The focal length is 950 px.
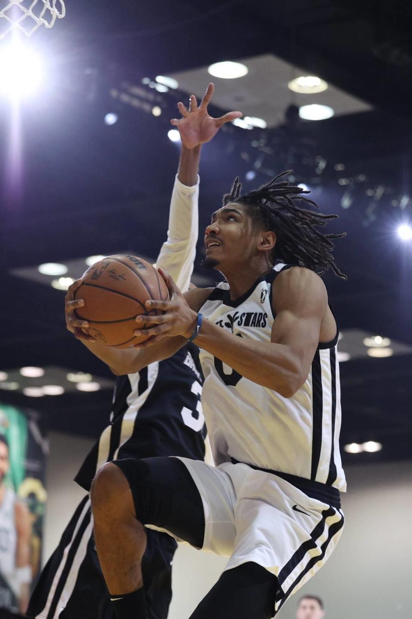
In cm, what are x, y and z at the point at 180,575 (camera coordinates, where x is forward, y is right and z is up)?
(1619, -43, -451)

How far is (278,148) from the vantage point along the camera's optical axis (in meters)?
7.25

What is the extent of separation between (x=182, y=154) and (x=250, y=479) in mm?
1708

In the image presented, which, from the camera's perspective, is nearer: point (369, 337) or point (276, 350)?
point (276, 350)

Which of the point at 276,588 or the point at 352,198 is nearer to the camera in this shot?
the point at 276,588

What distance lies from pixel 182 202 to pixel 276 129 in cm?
309

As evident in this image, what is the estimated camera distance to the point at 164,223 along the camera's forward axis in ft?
28.3

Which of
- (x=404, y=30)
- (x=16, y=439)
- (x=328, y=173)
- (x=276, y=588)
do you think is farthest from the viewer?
(x=16, y=439)

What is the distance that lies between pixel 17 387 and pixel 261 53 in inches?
356

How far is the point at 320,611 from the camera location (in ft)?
36.1

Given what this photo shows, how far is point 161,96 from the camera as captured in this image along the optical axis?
22.4ft

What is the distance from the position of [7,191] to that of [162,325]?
528 cm

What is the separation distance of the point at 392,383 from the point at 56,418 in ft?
18.8

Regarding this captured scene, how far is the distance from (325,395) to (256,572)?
2.23 feet

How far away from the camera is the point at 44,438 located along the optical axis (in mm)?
15055

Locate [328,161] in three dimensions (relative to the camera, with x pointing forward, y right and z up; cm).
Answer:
(746, 96, 115)

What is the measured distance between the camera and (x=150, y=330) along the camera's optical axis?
284 centimetres

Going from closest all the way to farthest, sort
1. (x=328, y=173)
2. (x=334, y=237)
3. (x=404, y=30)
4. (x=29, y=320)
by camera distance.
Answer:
1. (x=334, y=237)
2. (x=404, y=30)
3. (x=328, y=173)
4. (x=29, y=320)

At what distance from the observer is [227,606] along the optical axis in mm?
2814

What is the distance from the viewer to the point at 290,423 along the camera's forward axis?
3195mm

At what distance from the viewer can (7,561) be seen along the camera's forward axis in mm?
13414

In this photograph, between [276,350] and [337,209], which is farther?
[337,209]

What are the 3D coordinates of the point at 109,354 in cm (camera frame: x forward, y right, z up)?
(341, -35, -16)
